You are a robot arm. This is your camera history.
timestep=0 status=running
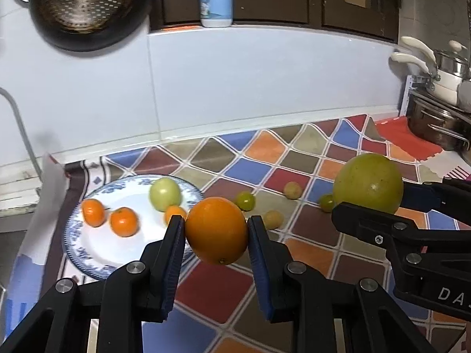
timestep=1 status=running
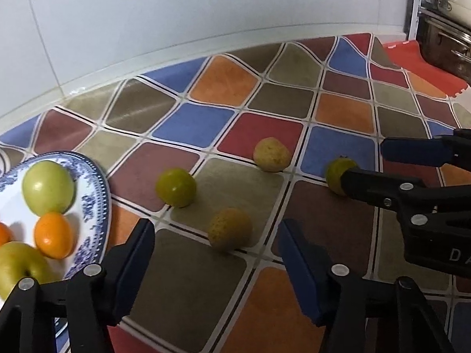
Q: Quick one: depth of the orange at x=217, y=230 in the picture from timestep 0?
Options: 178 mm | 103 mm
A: 103 mm
